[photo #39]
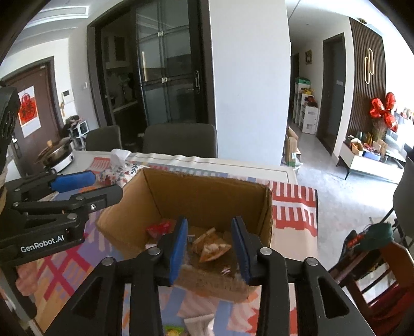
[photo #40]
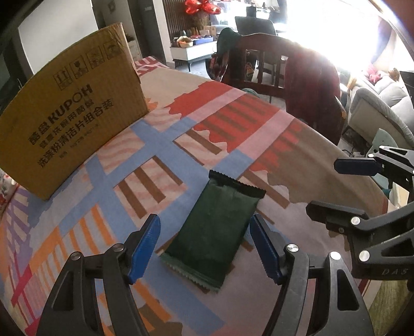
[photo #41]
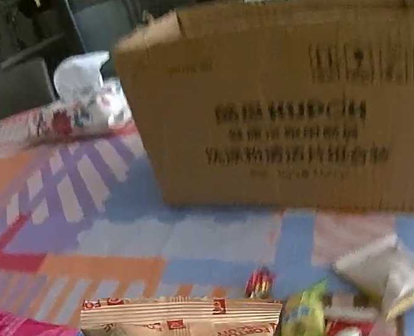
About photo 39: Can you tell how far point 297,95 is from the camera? 3.06 metres.
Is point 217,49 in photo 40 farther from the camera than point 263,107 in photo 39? Nope.
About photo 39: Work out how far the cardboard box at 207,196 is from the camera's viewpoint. 0.27 metres.
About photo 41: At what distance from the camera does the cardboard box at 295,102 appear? 0.24 metres.
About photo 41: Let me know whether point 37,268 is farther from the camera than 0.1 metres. Yep.
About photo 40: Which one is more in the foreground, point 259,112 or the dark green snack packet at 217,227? The dark green snack packet at 217,227.
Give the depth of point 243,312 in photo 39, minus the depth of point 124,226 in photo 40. 0.06 metres.
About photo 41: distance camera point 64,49 2.64 metres.
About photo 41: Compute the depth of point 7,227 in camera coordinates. 0.40 metres.
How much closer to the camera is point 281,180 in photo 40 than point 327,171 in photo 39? 1.58 metres.
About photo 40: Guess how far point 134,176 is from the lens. 0.16 metres.
